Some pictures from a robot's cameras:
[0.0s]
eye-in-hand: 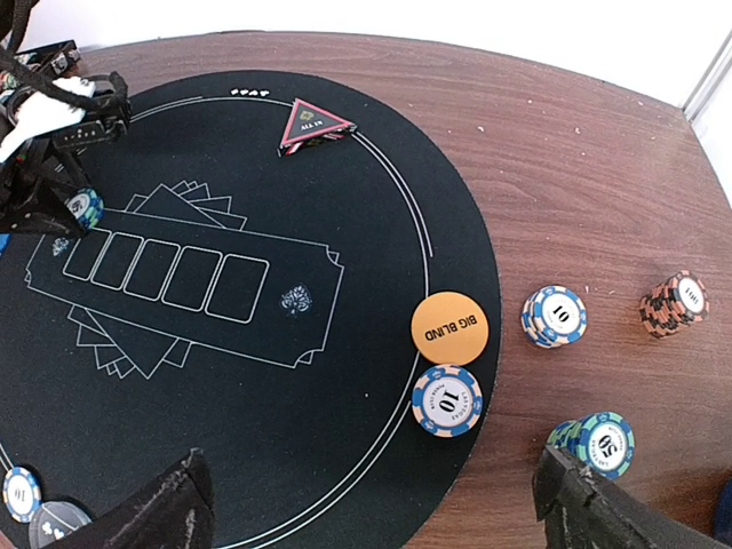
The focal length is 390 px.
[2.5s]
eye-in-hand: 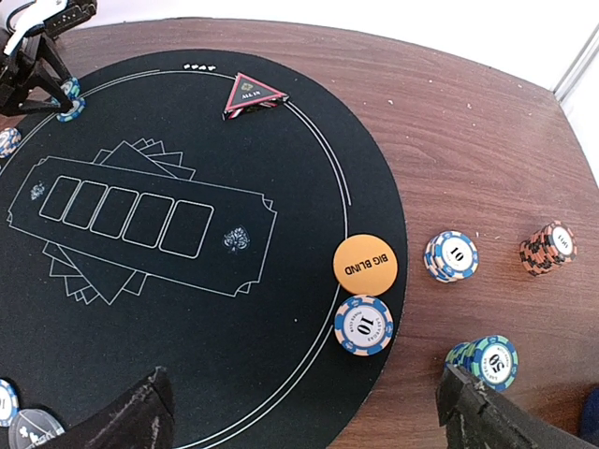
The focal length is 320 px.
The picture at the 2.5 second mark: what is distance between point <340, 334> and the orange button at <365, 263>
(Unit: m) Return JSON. {"answer_m": 0.06}
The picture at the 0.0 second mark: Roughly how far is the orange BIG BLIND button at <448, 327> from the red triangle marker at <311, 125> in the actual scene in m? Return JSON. {"answer_m": 0.20}
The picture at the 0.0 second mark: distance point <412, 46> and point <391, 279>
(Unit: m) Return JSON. {"answer_m": 0.31}
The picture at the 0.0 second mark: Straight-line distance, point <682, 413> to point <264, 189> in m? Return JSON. {"answer_m": 0.36}
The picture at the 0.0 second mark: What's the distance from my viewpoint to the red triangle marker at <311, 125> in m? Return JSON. {"answer_m": 0.31}
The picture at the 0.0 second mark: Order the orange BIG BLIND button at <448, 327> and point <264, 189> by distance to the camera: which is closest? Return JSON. {"answer": "orange BIG BLIND button at <448, 327>"}
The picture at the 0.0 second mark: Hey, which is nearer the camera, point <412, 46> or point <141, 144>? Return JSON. {"answer": "point <141, 144>"}
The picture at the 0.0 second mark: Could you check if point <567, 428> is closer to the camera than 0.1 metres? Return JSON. {"answer": false}
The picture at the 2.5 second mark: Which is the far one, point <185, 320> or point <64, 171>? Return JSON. {"answer": "point <64, 171>"}
